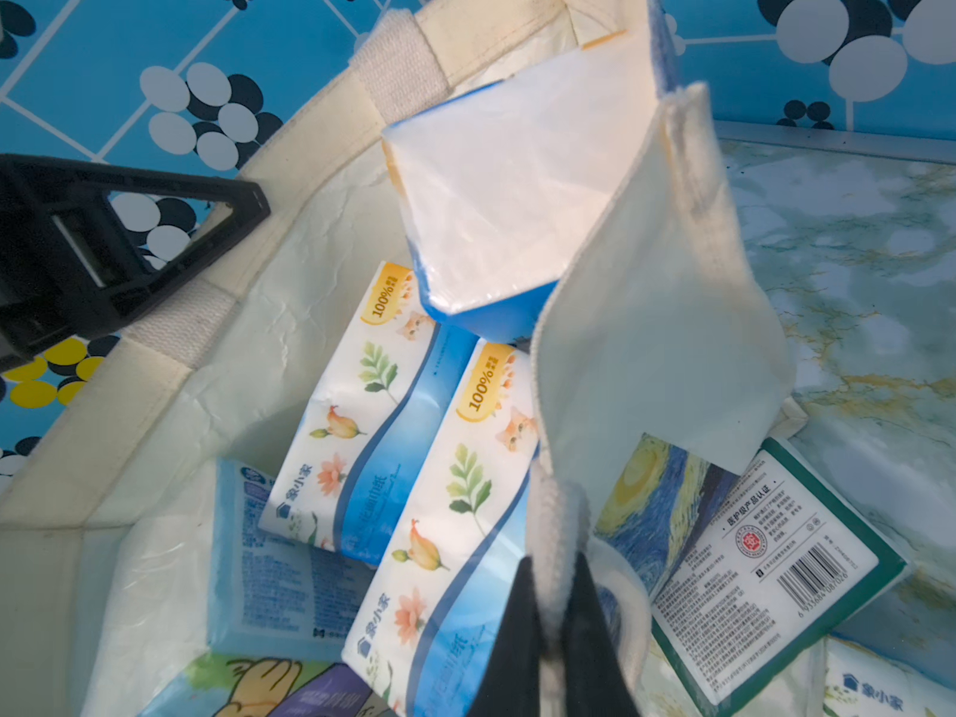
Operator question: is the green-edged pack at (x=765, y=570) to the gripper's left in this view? No
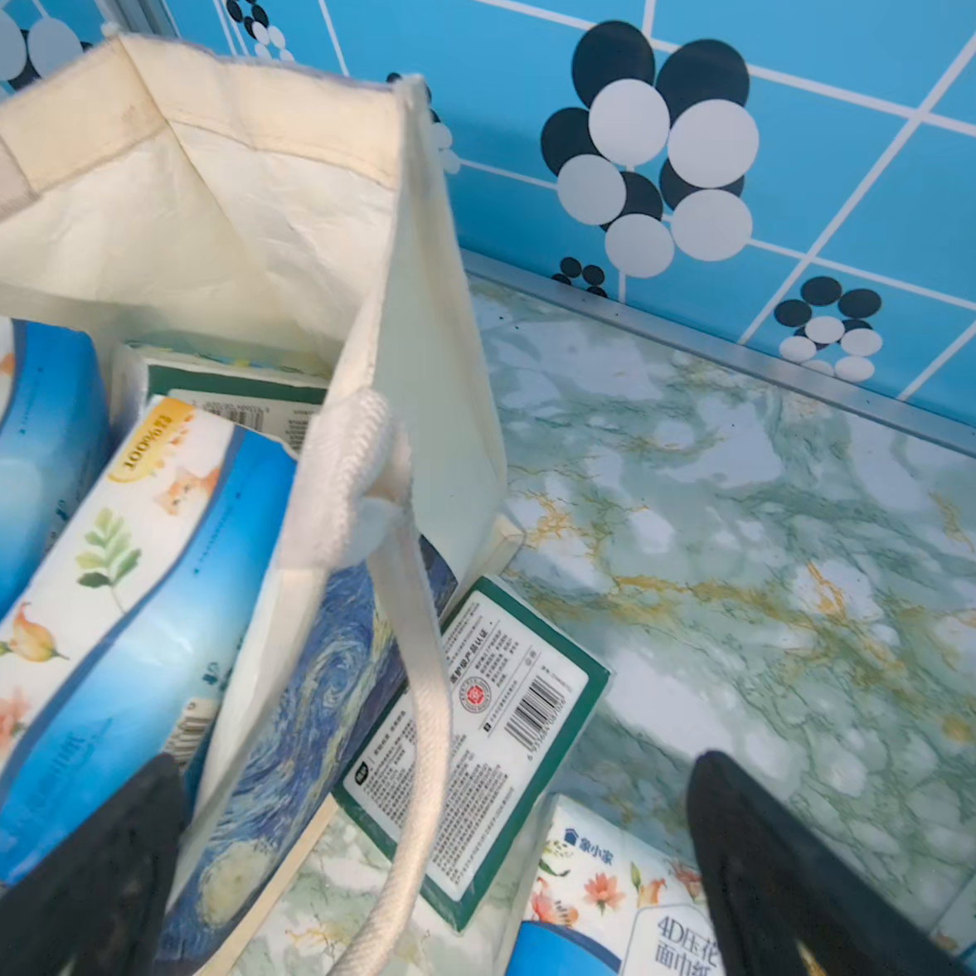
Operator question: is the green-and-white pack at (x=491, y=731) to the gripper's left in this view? No
